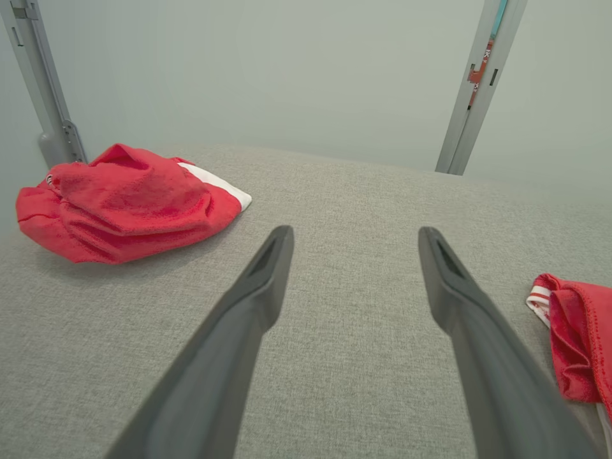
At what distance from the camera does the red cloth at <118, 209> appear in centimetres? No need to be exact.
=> 21
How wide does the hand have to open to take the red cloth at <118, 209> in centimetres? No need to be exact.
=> 9
